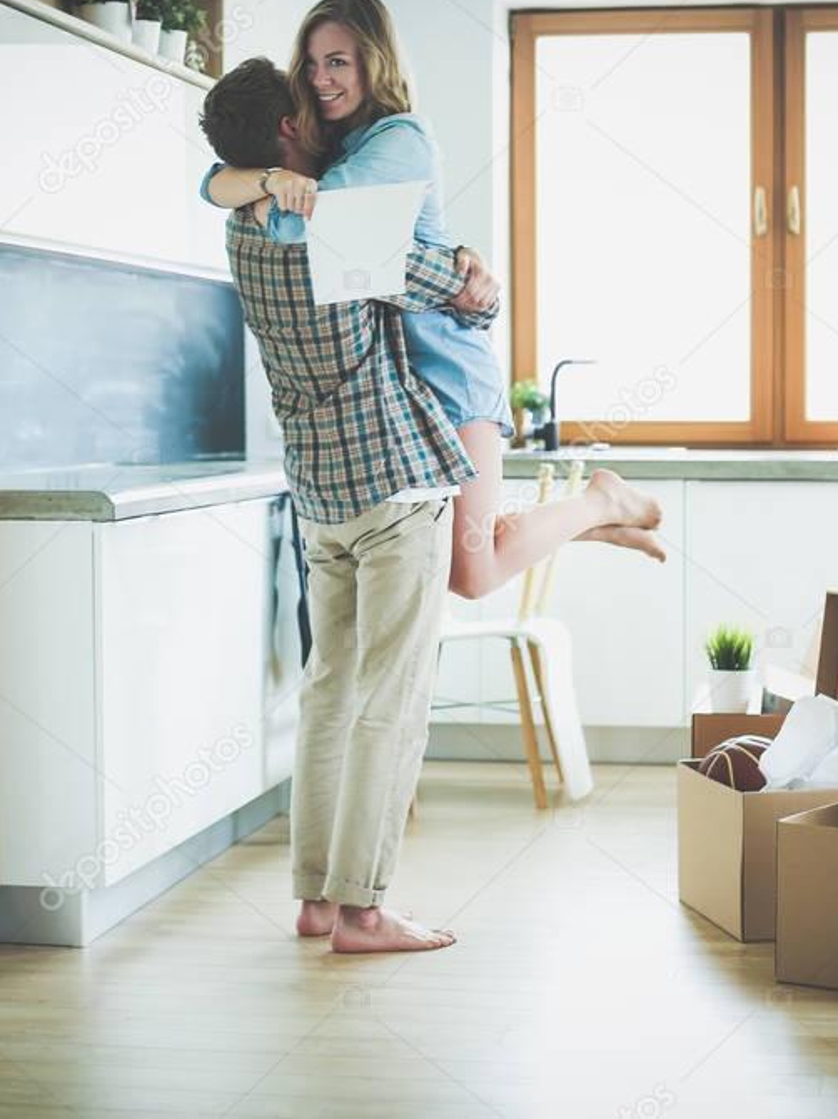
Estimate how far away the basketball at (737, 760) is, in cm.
338.7
